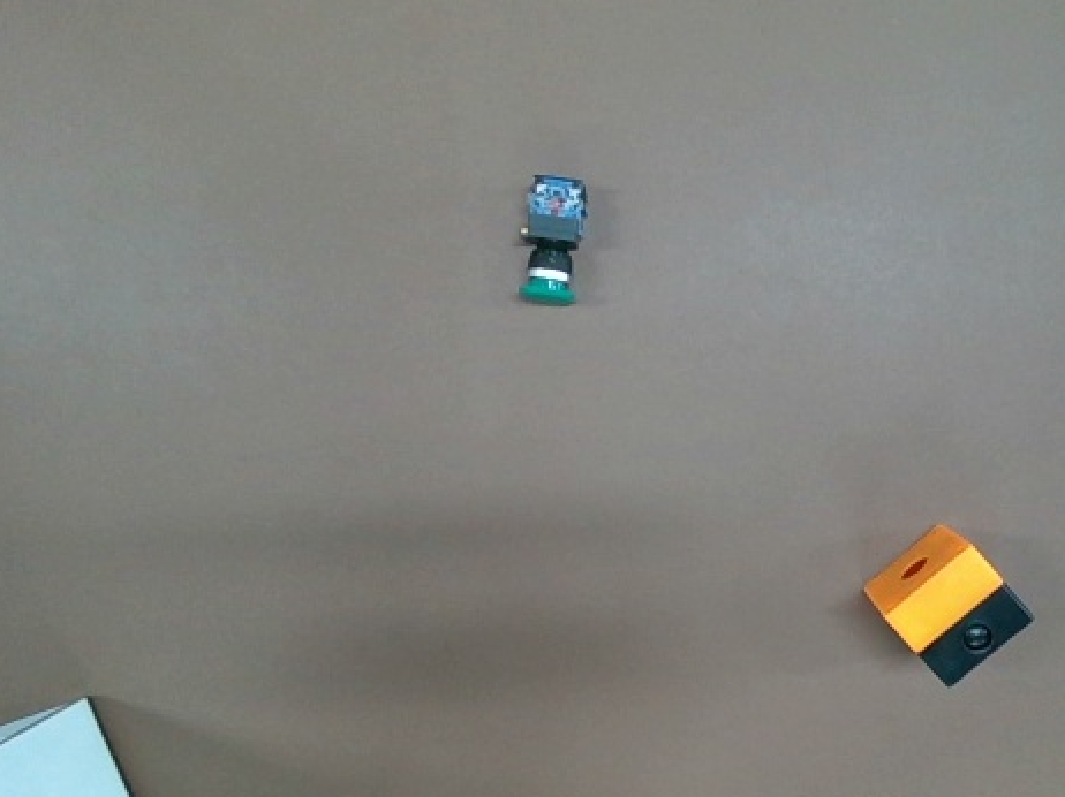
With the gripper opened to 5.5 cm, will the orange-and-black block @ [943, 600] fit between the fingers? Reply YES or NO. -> NO
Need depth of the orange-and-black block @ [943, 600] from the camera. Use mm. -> Approximately 563 mm.
